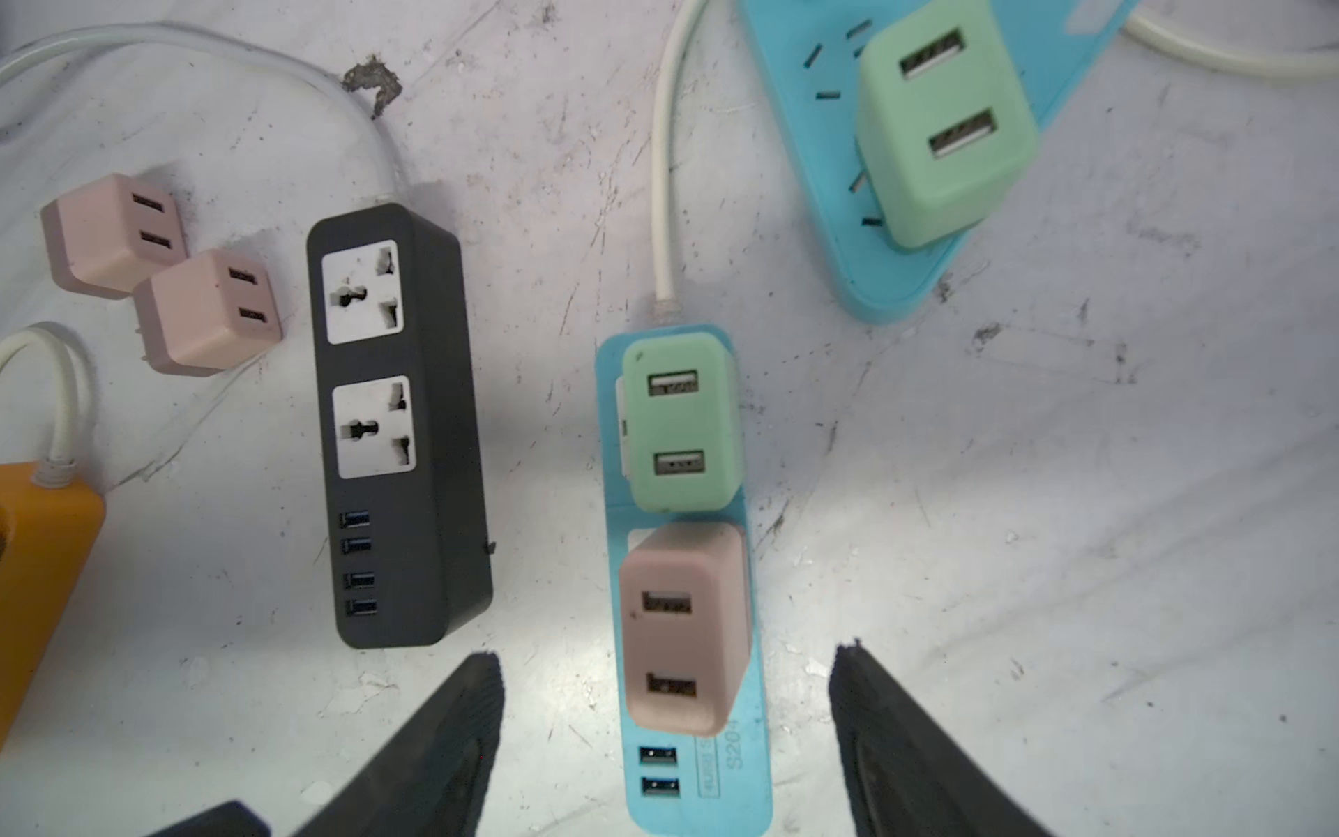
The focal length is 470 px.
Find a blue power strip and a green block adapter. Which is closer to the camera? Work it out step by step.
Blue power strip: at (722, 771), depth: about 15.4 cm
Green block adapter: at (681, 437), depth: about 11.3 cm
Compare the depths: 11.3 < 15.4
Closer: green block adapter
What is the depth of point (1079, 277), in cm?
16.6
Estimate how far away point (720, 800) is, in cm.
15.4
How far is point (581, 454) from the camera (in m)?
0.197
